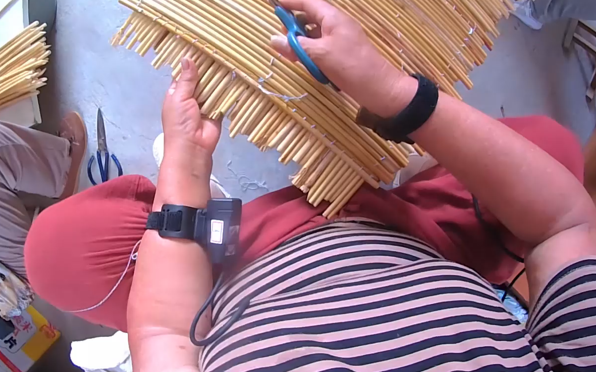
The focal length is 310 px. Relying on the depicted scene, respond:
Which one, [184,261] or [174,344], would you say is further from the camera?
[184,261]

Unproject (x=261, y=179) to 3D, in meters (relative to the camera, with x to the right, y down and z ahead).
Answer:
(-0.083, -0.014, 0.692)

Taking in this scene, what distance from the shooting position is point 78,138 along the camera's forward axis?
61.4 centimetres

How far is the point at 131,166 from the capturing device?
26.06 inches

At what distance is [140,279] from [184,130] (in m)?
0.172

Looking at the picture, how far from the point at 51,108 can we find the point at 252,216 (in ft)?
2.328

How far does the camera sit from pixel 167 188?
1.021 ft

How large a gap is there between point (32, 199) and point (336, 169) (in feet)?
3.334

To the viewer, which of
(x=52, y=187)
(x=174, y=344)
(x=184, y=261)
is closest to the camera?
(x=174, y=344)

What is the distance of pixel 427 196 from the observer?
15.32 inches

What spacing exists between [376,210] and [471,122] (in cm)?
18.8

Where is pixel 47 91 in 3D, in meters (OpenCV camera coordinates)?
(-0.686, -0.283, 0.611)

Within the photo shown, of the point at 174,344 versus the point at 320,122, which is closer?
the point at 174,344

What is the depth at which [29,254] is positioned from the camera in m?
0.234

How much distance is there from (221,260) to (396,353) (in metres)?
0.203

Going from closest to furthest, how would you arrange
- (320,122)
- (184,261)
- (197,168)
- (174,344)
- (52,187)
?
1. (174,344)
2. (184,261)
3. (197,168)
4. (320,122)
5. (52,187)

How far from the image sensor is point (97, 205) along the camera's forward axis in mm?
294

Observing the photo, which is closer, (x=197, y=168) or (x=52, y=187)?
(x=197, y=168)

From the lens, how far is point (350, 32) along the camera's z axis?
234 mm

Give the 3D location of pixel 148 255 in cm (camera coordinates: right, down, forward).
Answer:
(-15.7, 7.4, 29.1)

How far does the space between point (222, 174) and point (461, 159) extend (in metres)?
0.545

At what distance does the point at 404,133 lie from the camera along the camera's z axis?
0.834 ft

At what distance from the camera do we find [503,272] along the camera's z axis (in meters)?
0.327
